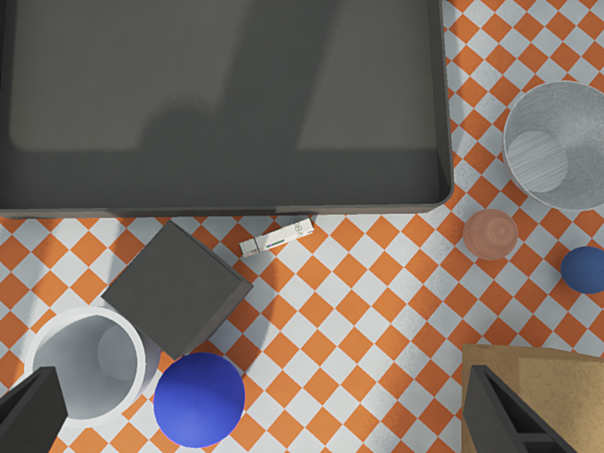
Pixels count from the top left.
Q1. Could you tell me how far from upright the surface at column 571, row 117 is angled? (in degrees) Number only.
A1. 30

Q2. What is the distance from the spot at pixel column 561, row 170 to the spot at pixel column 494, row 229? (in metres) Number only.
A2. 0.106

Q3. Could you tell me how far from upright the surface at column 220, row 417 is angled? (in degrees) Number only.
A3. 54

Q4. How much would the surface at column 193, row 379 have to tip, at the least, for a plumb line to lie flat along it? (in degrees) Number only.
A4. 55

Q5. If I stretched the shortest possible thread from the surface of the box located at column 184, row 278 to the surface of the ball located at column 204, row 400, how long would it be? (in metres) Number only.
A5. 0.009

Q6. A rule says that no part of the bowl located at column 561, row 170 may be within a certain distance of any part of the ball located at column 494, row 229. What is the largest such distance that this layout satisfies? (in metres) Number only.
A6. 0.021

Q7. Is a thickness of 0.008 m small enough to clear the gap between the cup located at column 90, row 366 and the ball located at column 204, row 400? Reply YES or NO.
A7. NO

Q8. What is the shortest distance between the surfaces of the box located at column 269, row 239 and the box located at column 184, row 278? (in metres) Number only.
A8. 0.013

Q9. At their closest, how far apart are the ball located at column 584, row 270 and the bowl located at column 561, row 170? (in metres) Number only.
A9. 0.036

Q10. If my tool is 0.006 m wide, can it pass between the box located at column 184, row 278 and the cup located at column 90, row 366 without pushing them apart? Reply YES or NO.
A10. YES

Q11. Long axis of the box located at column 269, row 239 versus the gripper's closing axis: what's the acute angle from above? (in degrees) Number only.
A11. 21

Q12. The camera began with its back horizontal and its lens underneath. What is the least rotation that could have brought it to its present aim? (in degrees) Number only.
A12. 9

